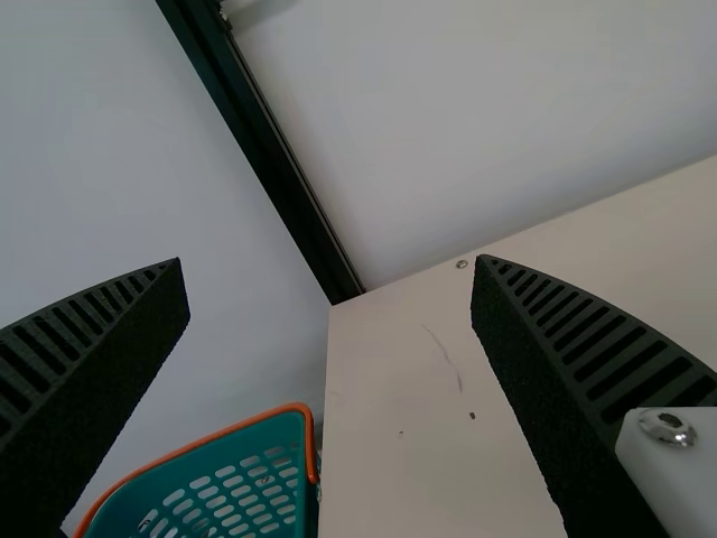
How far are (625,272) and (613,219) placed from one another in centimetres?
9.5

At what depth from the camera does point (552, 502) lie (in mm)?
264

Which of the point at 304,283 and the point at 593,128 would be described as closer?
the point at 593,128

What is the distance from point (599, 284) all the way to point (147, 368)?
397mm

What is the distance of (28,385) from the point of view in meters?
0.07

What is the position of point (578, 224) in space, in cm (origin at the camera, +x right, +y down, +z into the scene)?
(24.4, -4.1, 48.3)

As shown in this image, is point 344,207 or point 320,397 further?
point 320,397

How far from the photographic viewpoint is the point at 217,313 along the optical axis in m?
0.61

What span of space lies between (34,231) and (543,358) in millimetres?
636

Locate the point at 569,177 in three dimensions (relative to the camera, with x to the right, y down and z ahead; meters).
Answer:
(0.259, -0.103, 0.532)

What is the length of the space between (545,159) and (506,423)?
33.4 centimetres

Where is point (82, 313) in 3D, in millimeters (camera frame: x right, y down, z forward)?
(-59, 11, 93)

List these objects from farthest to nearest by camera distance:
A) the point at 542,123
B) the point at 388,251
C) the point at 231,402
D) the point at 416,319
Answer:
the point at 231,402 → the point at 388,251 → the point at 542,123 → the point at 416,319

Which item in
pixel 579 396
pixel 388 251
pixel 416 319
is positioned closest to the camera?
pixel 579 396

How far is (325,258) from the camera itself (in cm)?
52.9

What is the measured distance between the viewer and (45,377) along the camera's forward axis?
0.08 m

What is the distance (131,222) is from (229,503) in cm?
37.3

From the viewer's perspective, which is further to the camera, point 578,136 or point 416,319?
point 578,136

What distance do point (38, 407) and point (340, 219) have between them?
48.5 cm

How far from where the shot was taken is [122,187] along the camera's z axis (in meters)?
0.52

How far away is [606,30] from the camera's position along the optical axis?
45.8 cm

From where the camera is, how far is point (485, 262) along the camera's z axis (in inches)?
4.75

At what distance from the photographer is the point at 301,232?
51.1 centimetres
